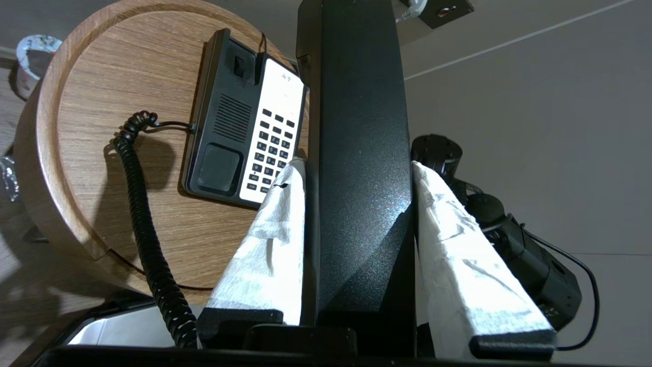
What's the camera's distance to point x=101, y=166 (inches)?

Point x=101, y=166 sits about 13.7 inches away.

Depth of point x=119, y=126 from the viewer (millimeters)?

Close to 367 millimeters.

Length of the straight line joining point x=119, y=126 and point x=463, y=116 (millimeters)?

Approximately 819 millimeters.

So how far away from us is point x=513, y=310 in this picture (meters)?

Depth: 0.062 meters.

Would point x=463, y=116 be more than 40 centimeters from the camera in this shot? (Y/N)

Y

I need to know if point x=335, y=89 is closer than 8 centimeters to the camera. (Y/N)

N

